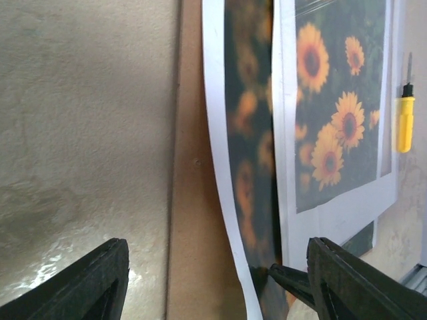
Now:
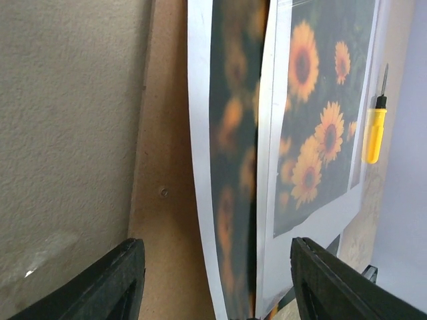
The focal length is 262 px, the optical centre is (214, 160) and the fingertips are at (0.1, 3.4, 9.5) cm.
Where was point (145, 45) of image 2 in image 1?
[177, 54]
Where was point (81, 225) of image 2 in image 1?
[140, 185]
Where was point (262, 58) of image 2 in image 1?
[271, 57]
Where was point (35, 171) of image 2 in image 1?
[111, 143]
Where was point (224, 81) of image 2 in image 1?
[238, 78]
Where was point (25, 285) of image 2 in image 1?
[107, 222]
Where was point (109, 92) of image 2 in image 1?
[155, 89]
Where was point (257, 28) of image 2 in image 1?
[264, 33]
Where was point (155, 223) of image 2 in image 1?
[192, 187]
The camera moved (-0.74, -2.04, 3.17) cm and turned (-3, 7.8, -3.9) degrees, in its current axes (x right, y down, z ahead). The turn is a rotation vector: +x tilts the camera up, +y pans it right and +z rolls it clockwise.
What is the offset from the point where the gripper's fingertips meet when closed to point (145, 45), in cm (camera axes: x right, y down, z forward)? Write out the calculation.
In image 1: (177, 54)
Lens distortion: small
Without the rotation = (177, 54) rotated by (3, -7.8, 3.9) degrees = (147, 31)
Shift in y = 31 - 45 = -14 px
Pixels from centre = 31 - 160 = -129 px
Depth = (focal length * move down - pixels from centre * move ahead) / shift = (262 * (-2.04) - (-129) * 3.17) / (-14) = (-534.48 - (-408.93)) / (-14) = -125.55 / (-14) = 9.0 cm
Right of the camera = (x - centre x) * depth / focal length = (145 - 214) * 9.0 / 262 = -2.4 cm
Down from the camera = (y - centre y) * depth / focal length = (45 - 160) * 9.0 / 262 = -4.0 cm
Offset = (right, down, depth) - fingertips = (-2.4, -4.0, 9.0) - (0.1, 3.4, 9.5) = (-2.5, -7.4, -0.5) cm
Between the fingers? no
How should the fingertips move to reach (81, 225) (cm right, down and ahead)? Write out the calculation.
In image 1: (140, 185)
Lens distortion: small
Without the rotation = (140, 185) rotated by (3, -7.8, 3.9) degrees = (99, 166)
Shift in y = 166 - 225 = -59 px
Pixels from centre = 166 - 160 = 6 px
Depth = (focal length * move down - pixels from centre * move ahead) / shift = (262 * (-2.04) - 6 * 3.17) / (-59) = (-534.48 - 19.02) / (-59) = -553.5 / (-59) = 9.4 cm
Right of the camera = (x - centre x) * depth / focal length = (81 - 214) * 9.4 / 262 = -4.8 cm
Down from the camera = (y - centre y) * depth / focal length = (225 - 160) * 9.4 / 262 = 2.3 cm
Offset = (right, down, depth) - fingertips = (-4.8, 2.3, 9.4) - (0.1, 3.4, 9.5) = (-4.9, -1.1, -0.1) cm
Between the fingers? maybe
